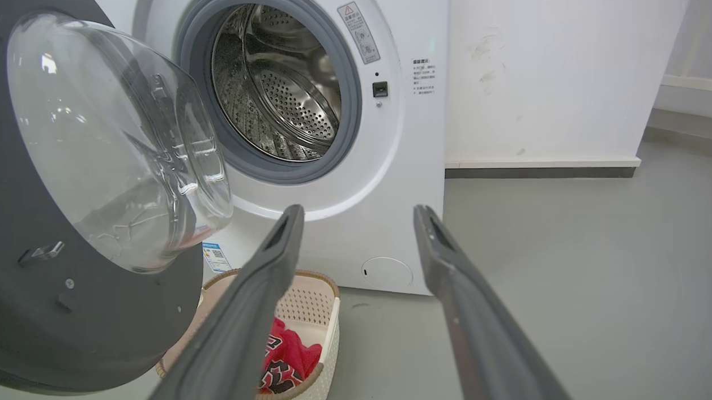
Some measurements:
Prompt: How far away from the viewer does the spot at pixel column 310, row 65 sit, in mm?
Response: ~784mm

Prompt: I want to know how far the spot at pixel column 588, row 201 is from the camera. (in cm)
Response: ~87.9cm

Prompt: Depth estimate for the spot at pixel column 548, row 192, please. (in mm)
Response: ~951mm

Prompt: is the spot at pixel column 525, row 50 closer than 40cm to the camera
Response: no

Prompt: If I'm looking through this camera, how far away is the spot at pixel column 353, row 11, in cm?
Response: ~37.1cm

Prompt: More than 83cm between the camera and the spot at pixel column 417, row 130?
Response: no

